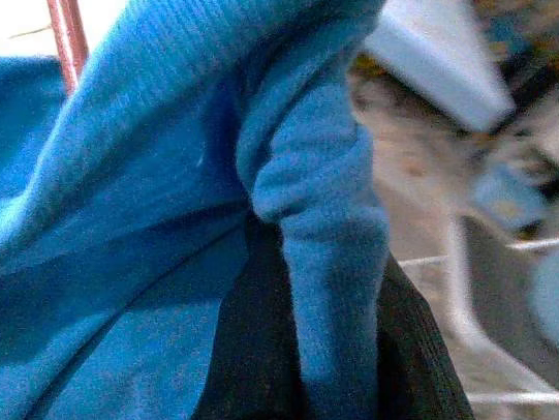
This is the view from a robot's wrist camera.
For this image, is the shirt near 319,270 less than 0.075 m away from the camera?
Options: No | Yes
Yes

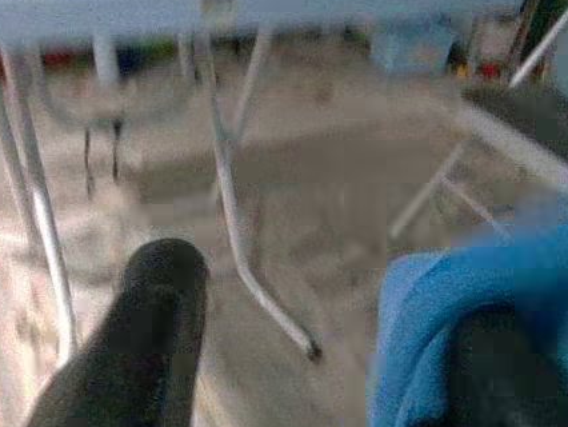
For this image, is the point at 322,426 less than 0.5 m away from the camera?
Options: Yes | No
No

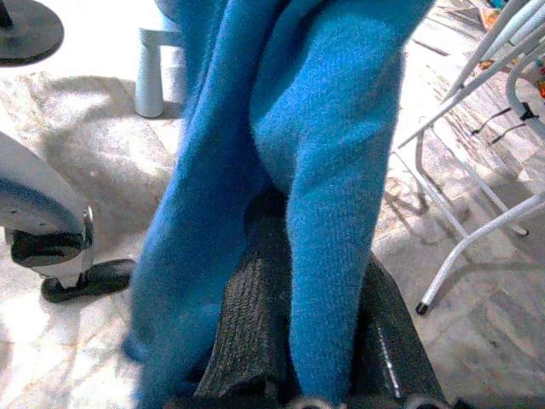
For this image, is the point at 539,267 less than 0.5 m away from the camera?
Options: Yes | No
No

